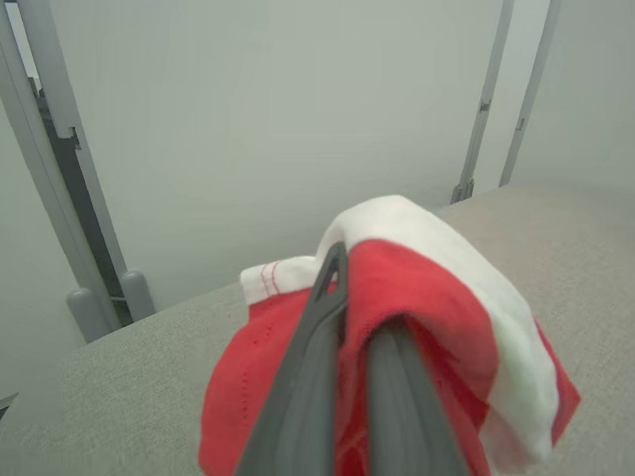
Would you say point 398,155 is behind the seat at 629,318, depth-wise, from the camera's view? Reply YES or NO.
YES
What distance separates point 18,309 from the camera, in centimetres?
53.7
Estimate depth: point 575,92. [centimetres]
77.5
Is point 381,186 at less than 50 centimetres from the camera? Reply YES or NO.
NO
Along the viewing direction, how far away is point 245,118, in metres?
0.599
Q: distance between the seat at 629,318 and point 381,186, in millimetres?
640
